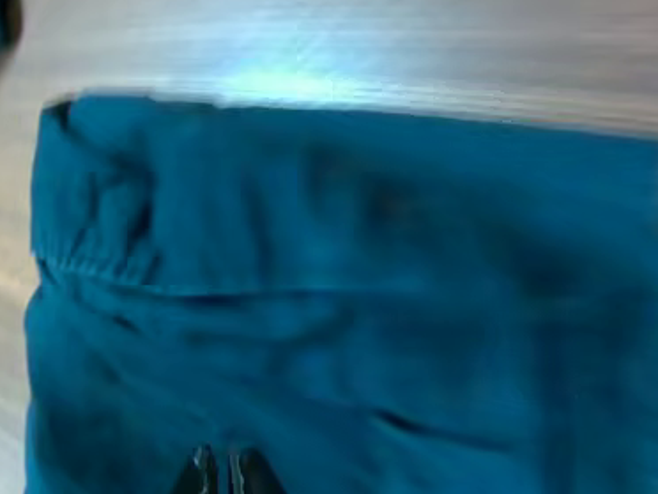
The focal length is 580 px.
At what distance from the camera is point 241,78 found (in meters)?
0.252

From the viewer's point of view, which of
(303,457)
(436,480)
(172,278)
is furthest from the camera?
(172,278)

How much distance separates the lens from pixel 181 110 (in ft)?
0.861

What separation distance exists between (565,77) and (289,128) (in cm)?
9.9

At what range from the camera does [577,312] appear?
0.182 meters

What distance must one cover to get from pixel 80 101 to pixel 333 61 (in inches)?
5.65

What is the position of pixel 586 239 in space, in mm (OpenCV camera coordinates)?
(74, -2, 182)

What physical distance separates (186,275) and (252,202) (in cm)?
4.3

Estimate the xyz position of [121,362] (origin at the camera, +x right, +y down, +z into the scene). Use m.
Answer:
(-0.100, 0.056, 0.264)

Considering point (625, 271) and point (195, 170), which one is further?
point (195, 170)

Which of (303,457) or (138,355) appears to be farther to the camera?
(138,355)

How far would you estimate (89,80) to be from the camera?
307mm

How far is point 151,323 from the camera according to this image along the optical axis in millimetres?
255

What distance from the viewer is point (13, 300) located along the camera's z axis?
338 millimetres

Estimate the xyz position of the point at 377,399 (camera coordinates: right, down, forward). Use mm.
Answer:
(17, 55, 210)

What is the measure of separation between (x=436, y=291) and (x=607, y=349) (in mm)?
51

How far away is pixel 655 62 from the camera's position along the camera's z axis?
178 mm

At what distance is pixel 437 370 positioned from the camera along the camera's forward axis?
20.0 centimetres

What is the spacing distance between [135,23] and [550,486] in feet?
0.895

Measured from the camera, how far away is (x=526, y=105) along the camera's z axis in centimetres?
19.5

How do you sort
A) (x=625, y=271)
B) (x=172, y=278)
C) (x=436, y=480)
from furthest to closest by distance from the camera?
(x=172, y=278), (x=436, y=480), (x=625, y=271)

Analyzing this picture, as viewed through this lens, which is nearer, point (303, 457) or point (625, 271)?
point (625, 271)

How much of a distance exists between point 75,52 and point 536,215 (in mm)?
265
